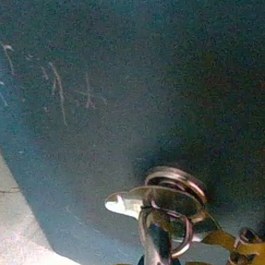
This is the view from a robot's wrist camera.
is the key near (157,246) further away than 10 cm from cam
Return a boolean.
false

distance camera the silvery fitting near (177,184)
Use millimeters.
74 mm

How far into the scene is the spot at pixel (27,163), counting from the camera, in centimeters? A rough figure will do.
10 cm

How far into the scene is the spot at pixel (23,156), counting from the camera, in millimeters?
97 mm

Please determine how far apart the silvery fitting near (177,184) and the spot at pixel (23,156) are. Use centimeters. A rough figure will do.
4 cm

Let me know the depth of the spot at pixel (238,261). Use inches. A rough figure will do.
3 in

